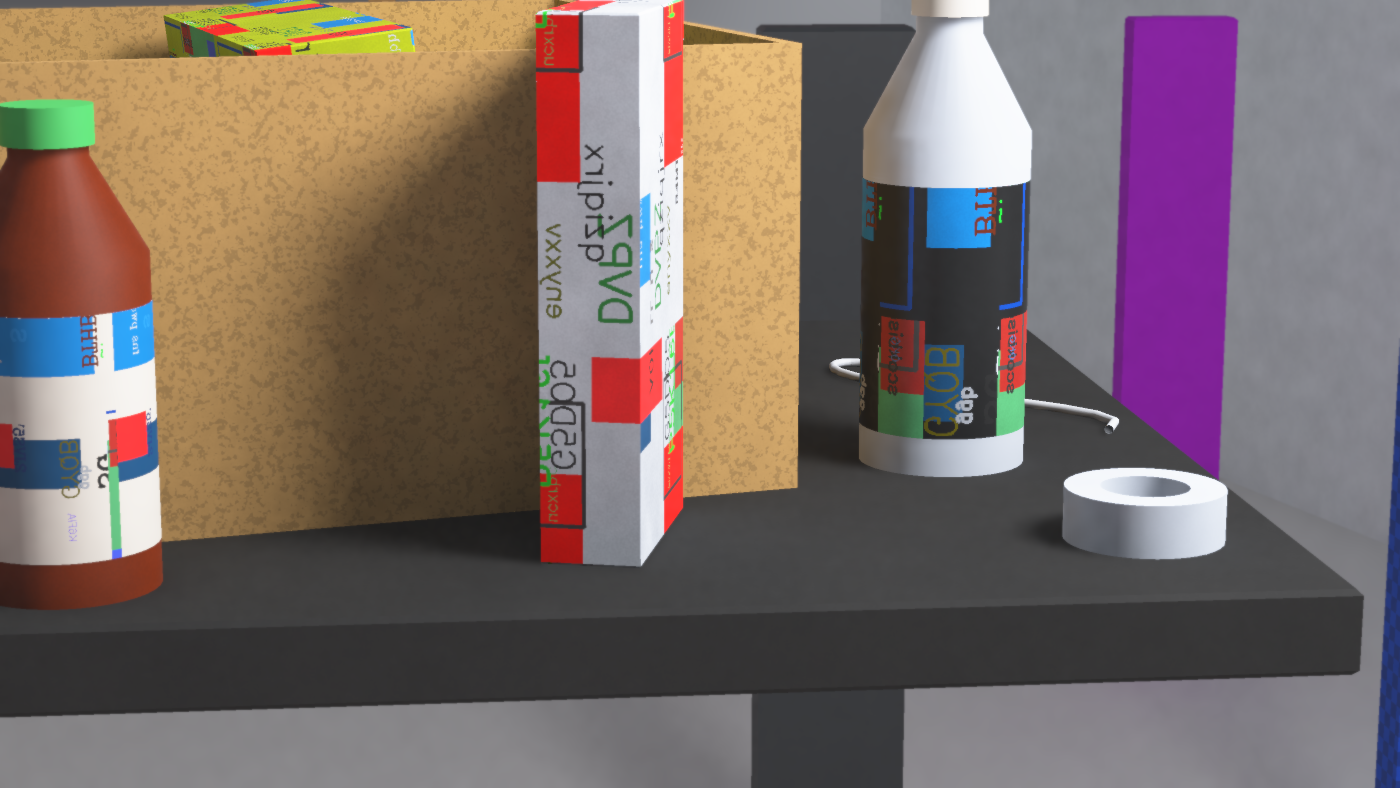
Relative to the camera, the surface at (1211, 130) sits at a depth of 360.2 cm.
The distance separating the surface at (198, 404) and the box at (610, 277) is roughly 16.0 cm.
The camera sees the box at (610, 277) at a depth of 90.2 cm.
